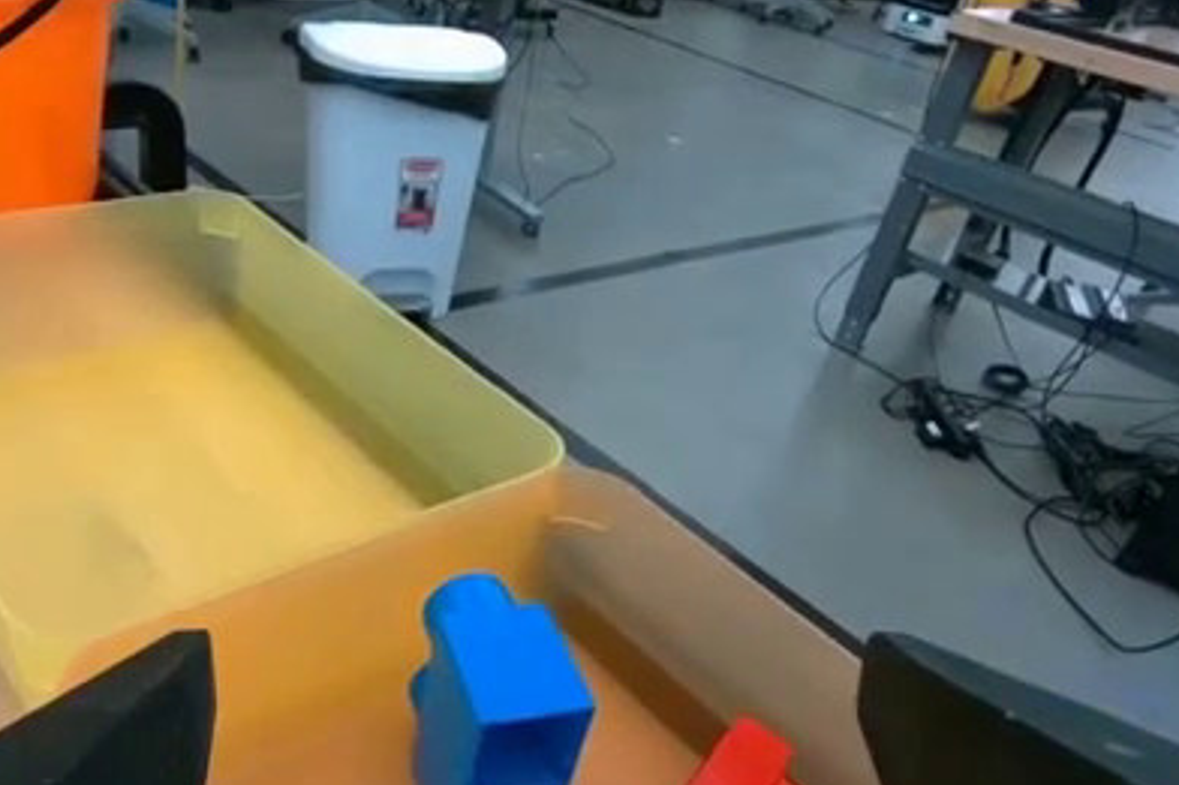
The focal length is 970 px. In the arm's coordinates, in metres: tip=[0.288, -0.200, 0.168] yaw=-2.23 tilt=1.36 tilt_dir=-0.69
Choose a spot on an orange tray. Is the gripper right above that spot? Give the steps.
Orange tray: pixel (690, 639)
Spot straight below the gripper: below the image
Offset right in the image ≈ 0.081 m
Offset up in the image ≈ 0.156 m
Image right, in the arm's axes = (cos(yaw), sin(yaw)) = (cos(-2.23), sin(-2.23)) = (-0.612, -0.790)
Image up, in the arm's axes = (-sin(yaw), cos(yaw)) = (0.790, -0.612)
Move = offset right × image right + offset up × image up = 0.081 × (-0.612, -0.790) + 0.156 × (0.790, -0.612) = (0.074, -0.159) m
Goal = tip + move = (0.288, -0.200) + (0.074, -0.159) = (0.362, -0.359) m
Length of the move = √(0.074² + (-0.159)²) = 0.175 m
Lined up (within 0.02 m)? 0.175 ≥ 0.02, so no
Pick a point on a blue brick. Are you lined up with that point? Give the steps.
Blue brick: pixel (500, 717)
Spot straight below the gripper: below the image
Offset right in the image ≈ 0.014 m
Offset up in the image ≈ 0.092 m
Image right, in the arm's axes = (cos(yaw), sin(yaw)) = (cos(-2.23), sin(-2.23)) = (-0.612, -0.790)
Image up, in the arm's axes = (-sin(yaw), cos(yaw)) = (0.790, -0.612)
Move = offset right × image right + offset up × image up = 0.014 × (-0.612, -0.790) + 0.092 × (0.790, -0.612) = (0.064, -0.067) m
Goal = tip + move = (0.288, -0.200) + (0.064, -0.067) = (0.352, -0.267) m
Length of the move = √(0.064² + (-0.067)²) = 0.093 m
Lined up (within 0.02 m)? 0.093 ≥ 0.02, so no
